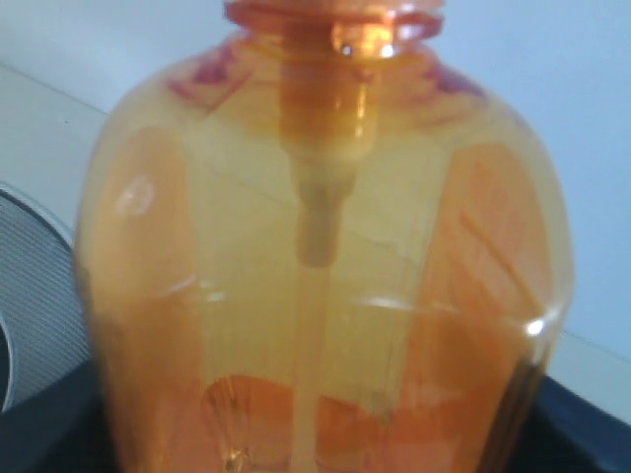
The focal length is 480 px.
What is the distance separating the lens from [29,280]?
0.229m

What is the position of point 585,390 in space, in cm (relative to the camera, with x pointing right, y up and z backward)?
(23.8, -15.4, -43.1)

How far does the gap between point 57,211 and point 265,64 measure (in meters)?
0.195

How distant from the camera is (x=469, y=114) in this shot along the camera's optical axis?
0.389 meters

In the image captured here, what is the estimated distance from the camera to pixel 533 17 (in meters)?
0.343

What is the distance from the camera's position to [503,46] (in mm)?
359

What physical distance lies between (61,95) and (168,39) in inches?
5.40

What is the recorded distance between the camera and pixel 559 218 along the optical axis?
0.420 m

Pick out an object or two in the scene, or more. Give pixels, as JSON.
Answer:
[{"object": "translucent bottle", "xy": [325, 267]}]

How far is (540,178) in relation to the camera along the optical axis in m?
0.405

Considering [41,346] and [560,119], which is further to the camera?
[560,119]

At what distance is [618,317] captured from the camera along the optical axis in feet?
1.523

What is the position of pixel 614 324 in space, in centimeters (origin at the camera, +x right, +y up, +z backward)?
(28.8, -10.4, -47.0)

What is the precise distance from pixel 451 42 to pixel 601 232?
21.0 centimetres

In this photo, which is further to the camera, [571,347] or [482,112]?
[571,347]

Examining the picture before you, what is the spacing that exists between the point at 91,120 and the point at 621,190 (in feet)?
1.537

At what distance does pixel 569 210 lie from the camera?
1.364 feet
